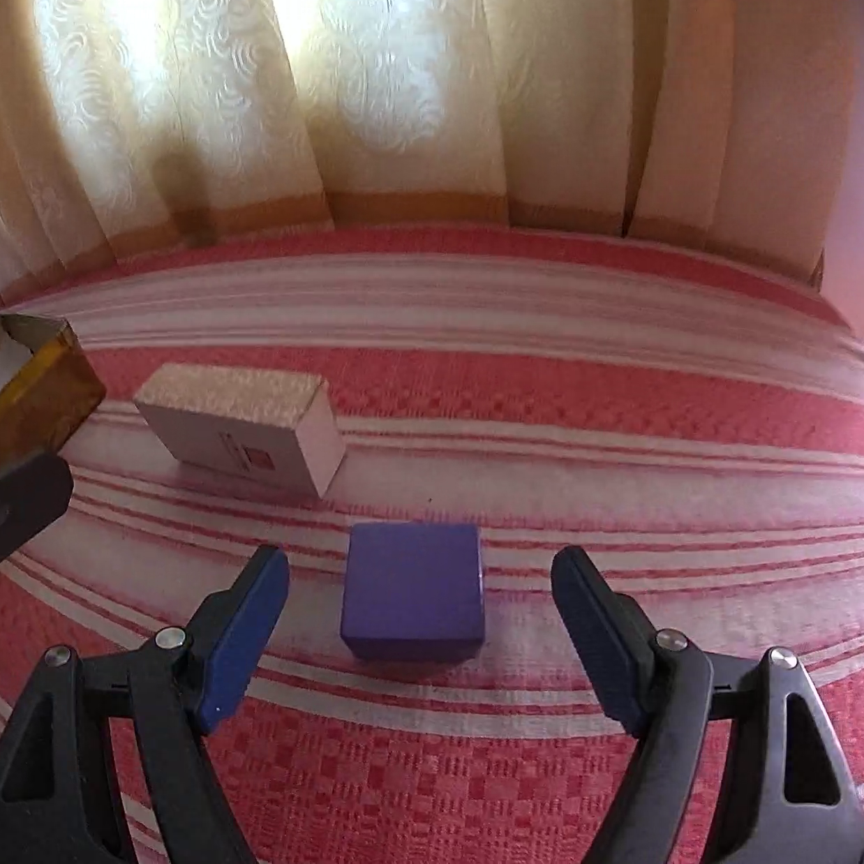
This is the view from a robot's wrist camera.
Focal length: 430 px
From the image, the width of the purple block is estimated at 39 mm.
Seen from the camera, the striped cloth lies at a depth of 186 mm.
